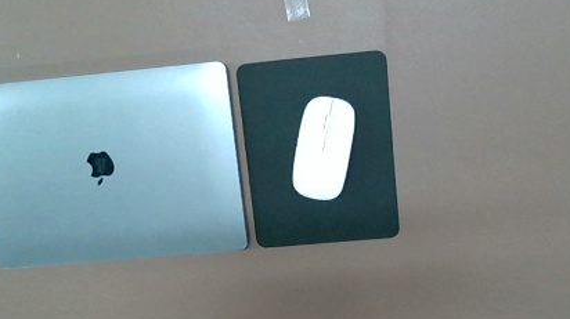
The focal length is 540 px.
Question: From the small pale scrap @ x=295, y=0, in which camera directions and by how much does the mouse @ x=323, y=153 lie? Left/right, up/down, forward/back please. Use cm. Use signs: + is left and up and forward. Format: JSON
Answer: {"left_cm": -2.9, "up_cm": -16.1, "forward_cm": 2.1}

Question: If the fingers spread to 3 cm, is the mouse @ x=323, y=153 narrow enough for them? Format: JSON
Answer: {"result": false}

